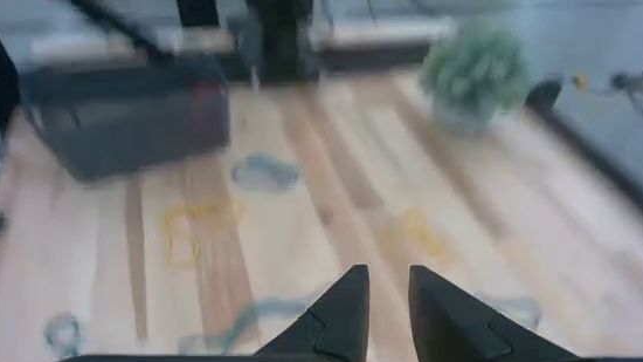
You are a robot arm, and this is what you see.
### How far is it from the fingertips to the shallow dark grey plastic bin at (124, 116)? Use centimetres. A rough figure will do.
approx. 38 cm

